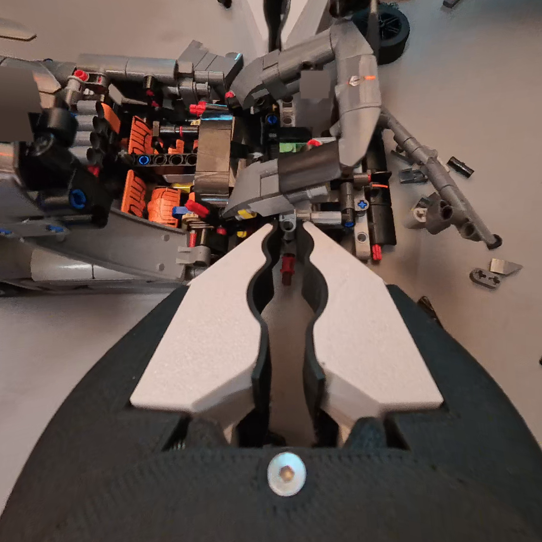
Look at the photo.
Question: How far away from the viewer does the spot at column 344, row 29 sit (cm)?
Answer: 11.7 cm.

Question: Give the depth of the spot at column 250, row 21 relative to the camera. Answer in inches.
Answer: The depth is 6.0 in.

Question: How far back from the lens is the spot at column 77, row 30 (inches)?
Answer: Looks like 9.6 in.

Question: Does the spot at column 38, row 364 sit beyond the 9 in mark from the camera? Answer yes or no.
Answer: no

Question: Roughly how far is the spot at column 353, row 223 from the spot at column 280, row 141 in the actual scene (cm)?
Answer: I'd say 5.7 cm.

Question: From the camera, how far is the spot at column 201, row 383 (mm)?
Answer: Approximately 69 mm.

